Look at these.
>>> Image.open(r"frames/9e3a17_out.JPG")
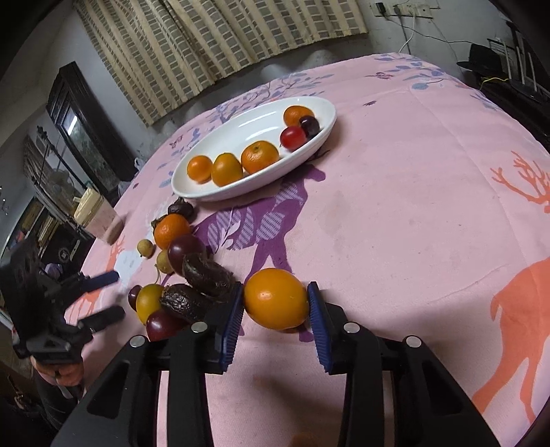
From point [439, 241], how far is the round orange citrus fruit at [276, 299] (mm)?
Measured in 3D, the distance from point [439, 241] to the round orange citrus fruit at [276, 299] is 110 millimeters.
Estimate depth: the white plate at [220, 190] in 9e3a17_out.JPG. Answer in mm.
The camera is separated from the white plate at [220, 190] in 9e3a17_out.JPG by 198 millimeters.
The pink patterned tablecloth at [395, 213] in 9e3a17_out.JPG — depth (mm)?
In camera coordinates, the pink patterned tablecloth at [395, 213] in 9e3a17_out.JPG has a depth of 139 millimeters.
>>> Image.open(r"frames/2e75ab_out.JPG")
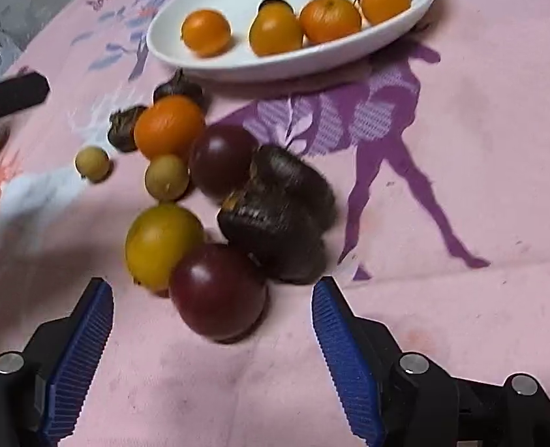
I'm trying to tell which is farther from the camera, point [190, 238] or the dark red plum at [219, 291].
Of point [190, 238] and the dark red plum at [219, 291], the camera is farther from point [190, 238].
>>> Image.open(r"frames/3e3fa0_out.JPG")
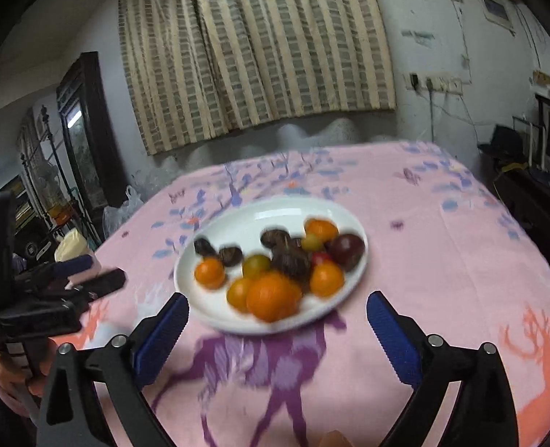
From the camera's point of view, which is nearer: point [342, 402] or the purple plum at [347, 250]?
Depth-wise, of point [342, 402] and the purple plum at [347, 250], the nearer is point [342, 402].
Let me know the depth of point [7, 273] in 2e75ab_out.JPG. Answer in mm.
Point [7, 273] in 2e75ab_out.JPG is at a depth of 233 millimeters.
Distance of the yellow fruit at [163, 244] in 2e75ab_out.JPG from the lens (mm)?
The z-distance from the camera to the yellow fruit at [163, 244] in 2e75ab_out.JPG is 170 millimeters.
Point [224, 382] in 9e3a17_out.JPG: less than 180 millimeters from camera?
Yep
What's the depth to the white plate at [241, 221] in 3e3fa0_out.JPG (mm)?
The range from the camera to the white plate at [241, 221] in 3e3fa0_out.JPG is 384 millimeters.
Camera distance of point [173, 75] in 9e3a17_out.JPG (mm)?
The z-distance from the camera to point [173, 75] in 9e3a17_out.JPG is 777 millimeters.
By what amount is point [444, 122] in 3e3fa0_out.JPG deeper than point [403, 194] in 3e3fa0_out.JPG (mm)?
The distance from the camera to point [444, 122] in 3e3fa0_out.JPG minus the distance to point [403, 194] in 3e3fa0_out.JPG comes out to 439 millimeters.
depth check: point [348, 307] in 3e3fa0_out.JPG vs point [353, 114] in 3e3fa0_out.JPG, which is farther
Between point [353, 114] in 3e3fa0_out.JPG and point [348, 307] in 3e3fa0_out.JPG, the one that lies farther from the camera is point [353, 114] in 3e3fa0_out.JPG.
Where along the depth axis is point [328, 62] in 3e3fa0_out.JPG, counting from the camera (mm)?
Looking through the camera, point [328, 62] in 3e3fa0_out.JPG is about 808 millimeters away.
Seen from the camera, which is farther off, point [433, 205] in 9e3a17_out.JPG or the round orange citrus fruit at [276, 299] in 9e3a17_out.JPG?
Of point [433, 205] in 9e3a17_out.JPG and the round orange citrus fruit at [276, 299] in 9e3a17_out.JPG, the one with the larger depth is point [433, 205] in 9e3a17_out.JPG.
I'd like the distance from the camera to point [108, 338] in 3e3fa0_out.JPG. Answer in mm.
Point [108, 338] in 3e3fa0_out.JPG appears at a camera distance of 227 millimeters.
